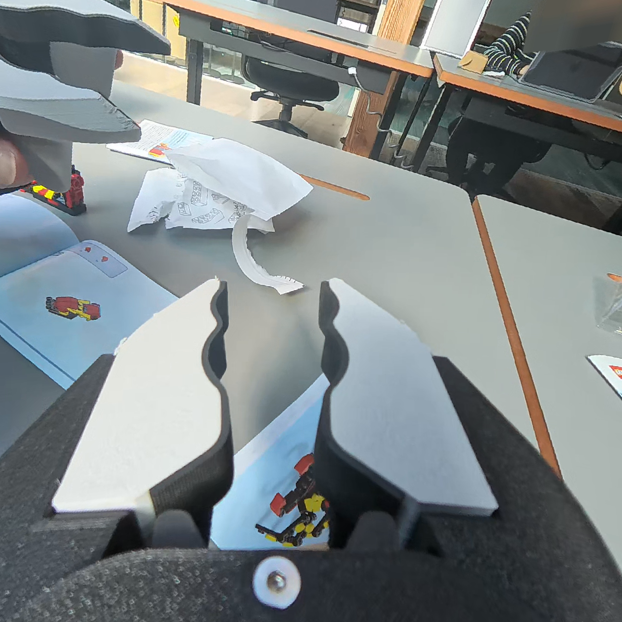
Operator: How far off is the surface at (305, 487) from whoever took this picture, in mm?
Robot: Around 211 millimeters.
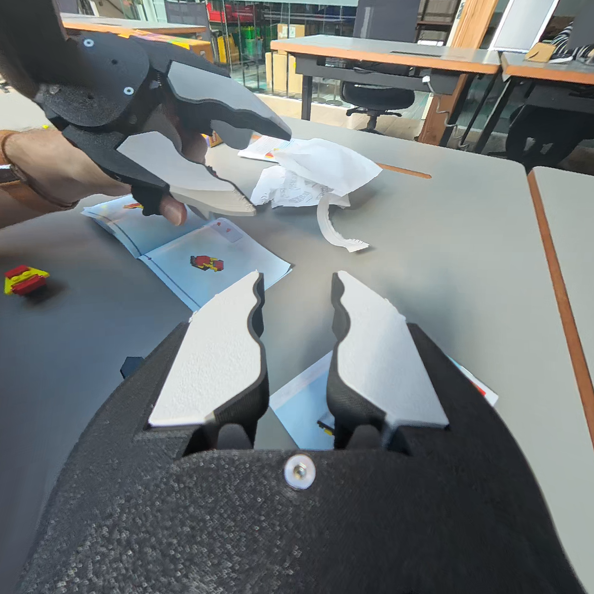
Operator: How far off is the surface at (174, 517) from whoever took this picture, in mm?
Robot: Around 44 millimeters.
